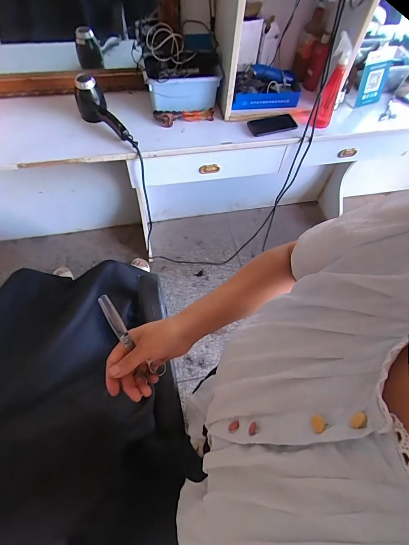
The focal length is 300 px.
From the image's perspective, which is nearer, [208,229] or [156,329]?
[156,329]

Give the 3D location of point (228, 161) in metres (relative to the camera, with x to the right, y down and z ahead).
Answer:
(0.082, -0.376, 1.014)

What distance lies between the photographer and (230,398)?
0.923ft

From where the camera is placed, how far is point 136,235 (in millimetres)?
1646

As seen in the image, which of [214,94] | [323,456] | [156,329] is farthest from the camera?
[214,94]

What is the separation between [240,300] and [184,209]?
1.310 m

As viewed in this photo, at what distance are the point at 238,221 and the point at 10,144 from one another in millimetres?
1137

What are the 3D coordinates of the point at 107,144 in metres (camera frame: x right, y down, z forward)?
(-0.309, -0.409, 0.958)

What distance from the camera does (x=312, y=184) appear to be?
64.18 inches

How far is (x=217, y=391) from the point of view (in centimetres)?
30.4

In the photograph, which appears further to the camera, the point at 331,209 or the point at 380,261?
the point at 331,209

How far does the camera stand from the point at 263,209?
178.6 cm

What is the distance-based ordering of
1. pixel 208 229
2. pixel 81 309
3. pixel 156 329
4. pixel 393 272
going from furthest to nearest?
pixel 208 229, pixel 81 309, pixel 156 329, pixel 393 272

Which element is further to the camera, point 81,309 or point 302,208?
point 302,208

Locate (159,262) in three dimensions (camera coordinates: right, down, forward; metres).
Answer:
(-0.233, -0.054, 1.562)

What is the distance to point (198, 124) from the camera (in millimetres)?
1003

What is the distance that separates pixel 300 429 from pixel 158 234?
4.879 ft

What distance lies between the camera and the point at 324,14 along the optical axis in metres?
0.973

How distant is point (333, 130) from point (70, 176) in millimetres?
1061

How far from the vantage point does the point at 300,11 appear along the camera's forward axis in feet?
2.607

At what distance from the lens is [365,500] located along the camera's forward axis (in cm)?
16.4

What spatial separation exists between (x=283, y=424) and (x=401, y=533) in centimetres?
8.7

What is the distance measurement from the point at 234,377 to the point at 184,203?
1.439 metres
